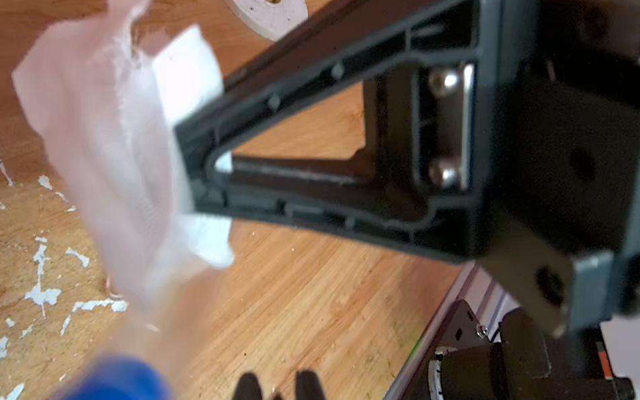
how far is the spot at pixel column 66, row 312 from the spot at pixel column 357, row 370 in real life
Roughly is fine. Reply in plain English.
That's roughly 9 inches.
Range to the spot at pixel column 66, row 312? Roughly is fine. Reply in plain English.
Roughly 10 inches.
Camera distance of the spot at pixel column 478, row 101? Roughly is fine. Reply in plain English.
Close to 4 inches.
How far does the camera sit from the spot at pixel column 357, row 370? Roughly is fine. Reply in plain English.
15 inches or so.
